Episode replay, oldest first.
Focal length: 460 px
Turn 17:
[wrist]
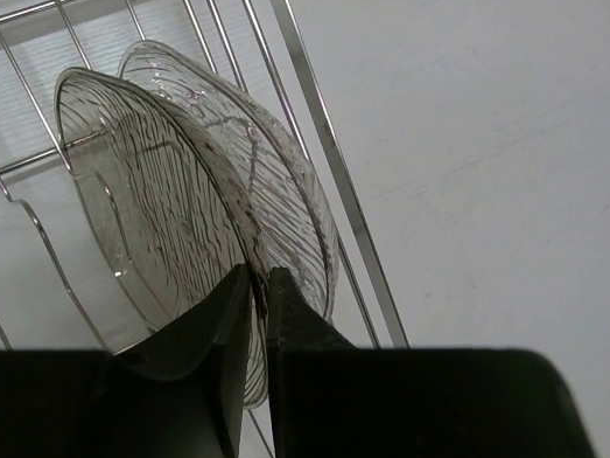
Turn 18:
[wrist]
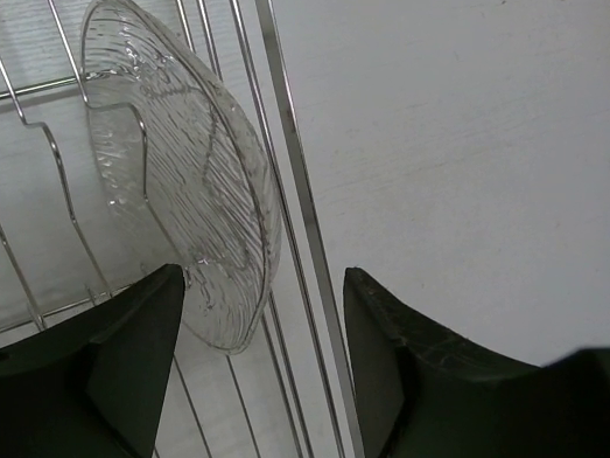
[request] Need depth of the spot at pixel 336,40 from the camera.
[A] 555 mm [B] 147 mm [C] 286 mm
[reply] C
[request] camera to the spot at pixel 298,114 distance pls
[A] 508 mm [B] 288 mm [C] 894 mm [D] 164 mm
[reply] B
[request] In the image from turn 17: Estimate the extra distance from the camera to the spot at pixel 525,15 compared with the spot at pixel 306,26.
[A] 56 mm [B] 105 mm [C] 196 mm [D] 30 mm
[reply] A
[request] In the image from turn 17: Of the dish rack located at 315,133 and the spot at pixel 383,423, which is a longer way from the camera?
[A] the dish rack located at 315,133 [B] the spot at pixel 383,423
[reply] A
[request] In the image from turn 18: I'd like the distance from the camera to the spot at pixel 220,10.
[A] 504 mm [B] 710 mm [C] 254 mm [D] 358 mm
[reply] C
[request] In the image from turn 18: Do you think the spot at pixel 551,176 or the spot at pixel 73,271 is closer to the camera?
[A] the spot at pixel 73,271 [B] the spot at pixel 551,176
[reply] A
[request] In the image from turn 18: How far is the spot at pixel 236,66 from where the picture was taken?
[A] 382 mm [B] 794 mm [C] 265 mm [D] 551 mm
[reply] C
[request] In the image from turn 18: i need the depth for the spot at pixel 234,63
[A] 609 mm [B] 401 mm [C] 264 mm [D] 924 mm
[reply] C
